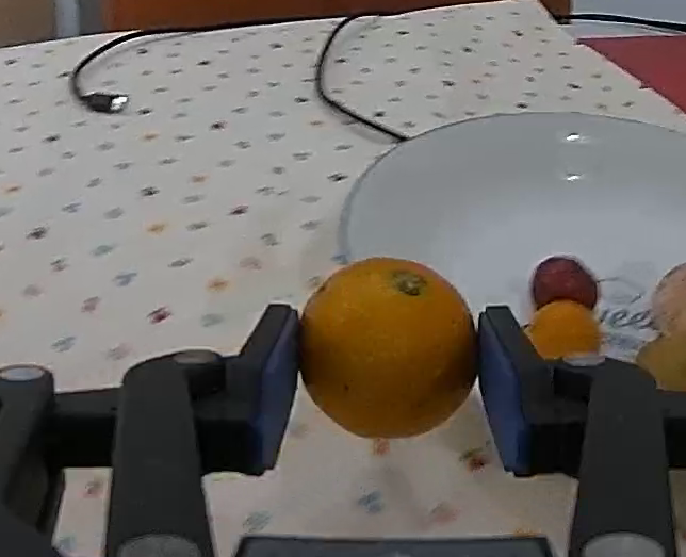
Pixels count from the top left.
Estimate how far from the lens the point at (242,141) is. (Unit: mm) Answer in JSON. -> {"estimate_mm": 392}
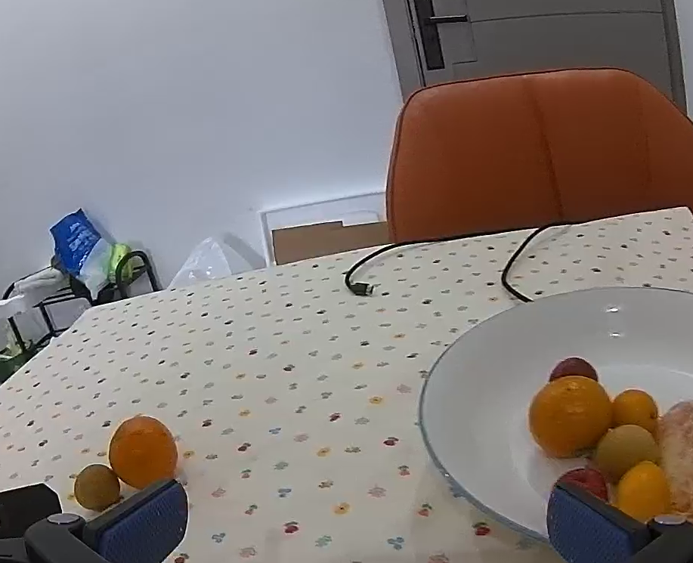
Estimate how far from the lens the point at (450,382) is. (Unit: mm) Answer in JSON. -> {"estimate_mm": 270}
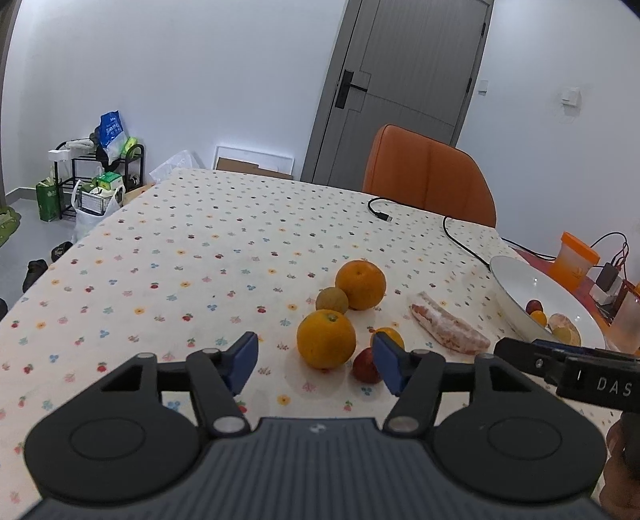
Estimate how far from the lens the point at (327,255) is. (Unit: mm) Answer in JSON. -> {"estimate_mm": 320}
